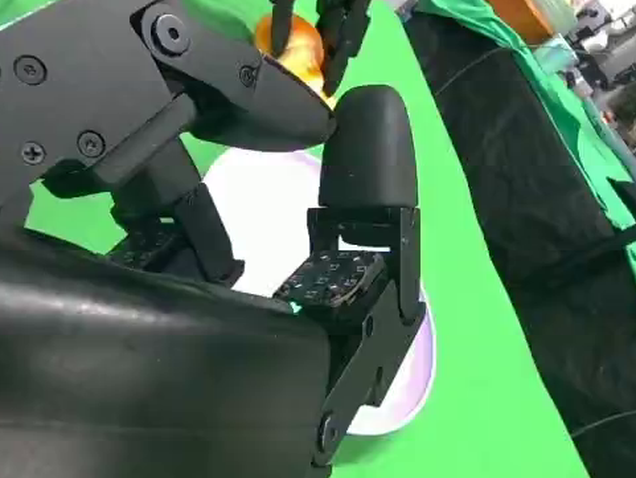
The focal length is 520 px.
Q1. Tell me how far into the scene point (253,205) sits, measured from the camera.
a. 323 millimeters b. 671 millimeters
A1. a

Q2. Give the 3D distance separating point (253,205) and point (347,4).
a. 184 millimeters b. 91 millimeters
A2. a

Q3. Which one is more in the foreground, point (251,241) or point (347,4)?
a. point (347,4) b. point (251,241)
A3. b

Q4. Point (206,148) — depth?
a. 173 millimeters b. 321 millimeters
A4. b

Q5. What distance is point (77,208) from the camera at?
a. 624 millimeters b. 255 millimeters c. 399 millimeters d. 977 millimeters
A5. b

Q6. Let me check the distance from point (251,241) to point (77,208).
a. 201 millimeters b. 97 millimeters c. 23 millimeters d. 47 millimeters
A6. b

